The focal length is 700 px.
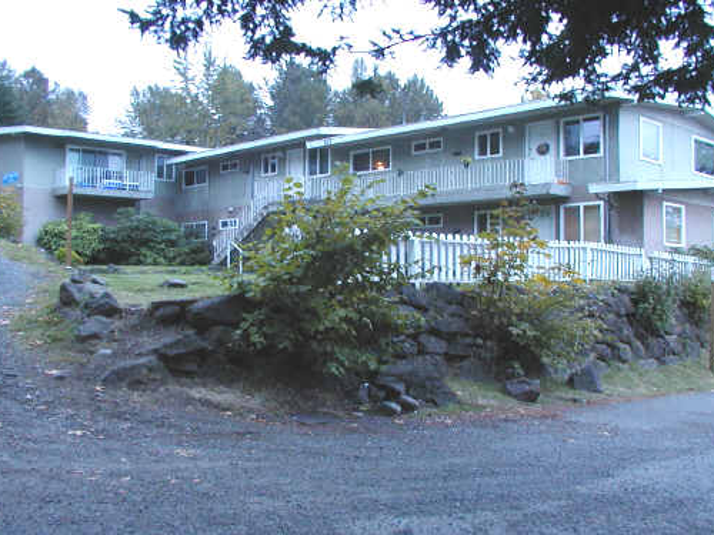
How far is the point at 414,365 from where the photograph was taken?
29.5 feet

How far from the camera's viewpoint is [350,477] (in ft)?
17.7

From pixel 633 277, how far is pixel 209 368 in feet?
34.3

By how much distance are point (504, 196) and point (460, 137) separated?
391cm

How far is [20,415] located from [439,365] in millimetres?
5545

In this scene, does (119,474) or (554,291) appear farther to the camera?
(554,291)

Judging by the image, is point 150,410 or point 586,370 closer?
point 150,410

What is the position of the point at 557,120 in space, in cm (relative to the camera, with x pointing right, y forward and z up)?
(611, 2126, 448)

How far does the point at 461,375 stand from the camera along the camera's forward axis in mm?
10074

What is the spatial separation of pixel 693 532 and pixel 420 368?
15.5 feet

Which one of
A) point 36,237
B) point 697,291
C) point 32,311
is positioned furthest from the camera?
point 36,237

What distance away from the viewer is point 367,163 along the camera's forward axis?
1032 inches

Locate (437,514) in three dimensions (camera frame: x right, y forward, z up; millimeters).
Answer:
(529, 4582, -1617)

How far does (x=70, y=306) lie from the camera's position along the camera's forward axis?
9281 mm

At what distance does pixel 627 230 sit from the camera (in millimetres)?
20046

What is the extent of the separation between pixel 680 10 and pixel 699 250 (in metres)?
16.9

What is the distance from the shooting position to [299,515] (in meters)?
4.39

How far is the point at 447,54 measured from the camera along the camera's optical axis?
6513mm

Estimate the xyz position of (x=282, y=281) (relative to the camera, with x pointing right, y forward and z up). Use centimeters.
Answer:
(-82, 769, -16)

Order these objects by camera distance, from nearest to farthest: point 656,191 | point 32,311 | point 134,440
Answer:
1. point 134,440
2. point 32,311
3. point 656,191

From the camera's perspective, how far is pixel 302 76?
56757mm

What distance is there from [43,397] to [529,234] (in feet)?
22.4

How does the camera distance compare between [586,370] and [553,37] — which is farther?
[586,370]
